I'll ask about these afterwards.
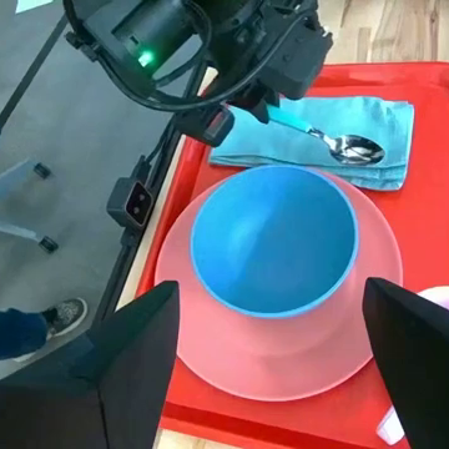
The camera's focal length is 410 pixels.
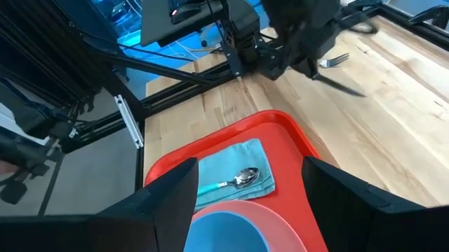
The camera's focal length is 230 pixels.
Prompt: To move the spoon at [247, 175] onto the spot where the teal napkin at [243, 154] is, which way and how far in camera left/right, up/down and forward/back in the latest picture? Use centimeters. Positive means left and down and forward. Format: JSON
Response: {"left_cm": 0, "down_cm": -4, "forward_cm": 3}

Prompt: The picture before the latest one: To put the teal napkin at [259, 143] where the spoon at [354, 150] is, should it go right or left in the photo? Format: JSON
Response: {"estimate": "right"}

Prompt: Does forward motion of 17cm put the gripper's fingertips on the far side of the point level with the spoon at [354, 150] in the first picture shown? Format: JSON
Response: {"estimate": false}

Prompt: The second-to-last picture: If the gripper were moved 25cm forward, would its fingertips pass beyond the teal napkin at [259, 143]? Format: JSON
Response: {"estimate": false}

